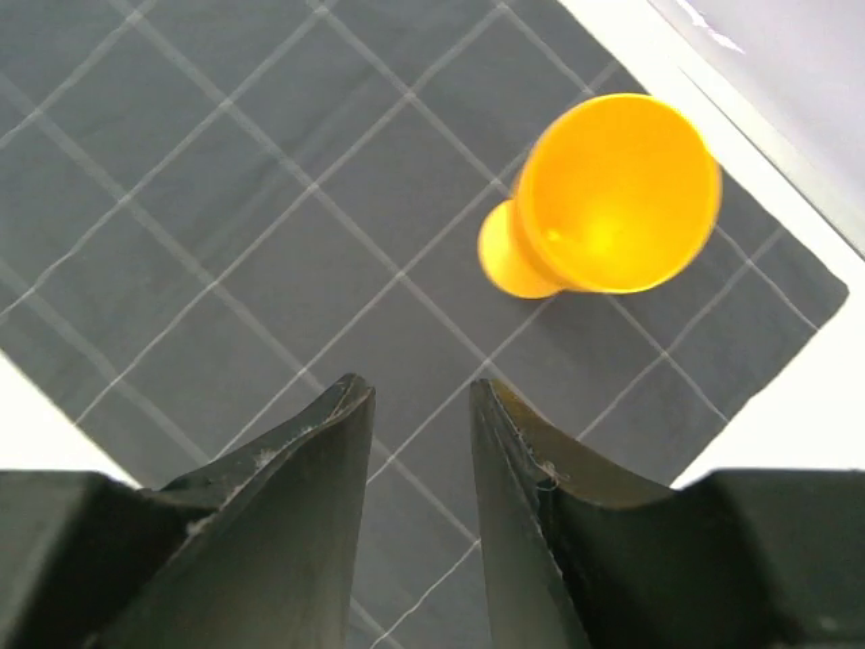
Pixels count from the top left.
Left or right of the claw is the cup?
right
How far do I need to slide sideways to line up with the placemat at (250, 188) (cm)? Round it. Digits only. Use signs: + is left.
+12
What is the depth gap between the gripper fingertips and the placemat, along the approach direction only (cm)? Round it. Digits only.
23
